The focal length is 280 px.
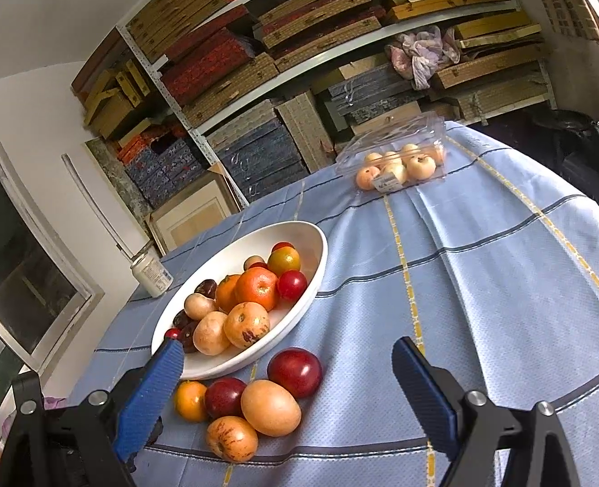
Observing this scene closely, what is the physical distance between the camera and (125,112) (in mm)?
1316

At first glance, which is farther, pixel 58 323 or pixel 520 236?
pixel 58 323

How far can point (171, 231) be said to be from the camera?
155.0 cm

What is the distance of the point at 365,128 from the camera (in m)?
1.207

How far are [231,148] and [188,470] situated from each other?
56.37 inches

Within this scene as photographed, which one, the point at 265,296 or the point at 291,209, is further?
the point at 291,209

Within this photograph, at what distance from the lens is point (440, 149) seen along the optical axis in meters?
0.361

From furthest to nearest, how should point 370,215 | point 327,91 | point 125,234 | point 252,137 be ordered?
point 125,234 → point 252,137 → point 327,91 → point 370,215

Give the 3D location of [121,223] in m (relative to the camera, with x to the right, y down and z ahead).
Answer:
(-1.098, -0.147, 1.467)

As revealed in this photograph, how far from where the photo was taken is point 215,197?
1.410 meters

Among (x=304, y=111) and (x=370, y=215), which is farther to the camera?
(x=304, y=111)

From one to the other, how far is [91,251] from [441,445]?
5.574 feet

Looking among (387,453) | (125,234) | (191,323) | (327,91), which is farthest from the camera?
(125,234)

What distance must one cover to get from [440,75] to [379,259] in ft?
3.563

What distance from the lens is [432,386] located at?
0.073 meters

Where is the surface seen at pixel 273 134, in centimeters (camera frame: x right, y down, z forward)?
(-12.7, -55.1, 132.4)

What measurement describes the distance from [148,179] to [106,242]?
0.496 m

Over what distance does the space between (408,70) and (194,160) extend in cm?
122.3

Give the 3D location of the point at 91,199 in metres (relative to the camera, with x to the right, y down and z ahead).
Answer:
(-1.229, -0.290, 1.303)

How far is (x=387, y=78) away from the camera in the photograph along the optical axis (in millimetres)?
1077

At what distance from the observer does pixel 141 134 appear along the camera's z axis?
147.7 cm

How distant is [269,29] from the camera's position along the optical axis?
1004 millimetres

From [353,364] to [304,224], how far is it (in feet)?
0.677
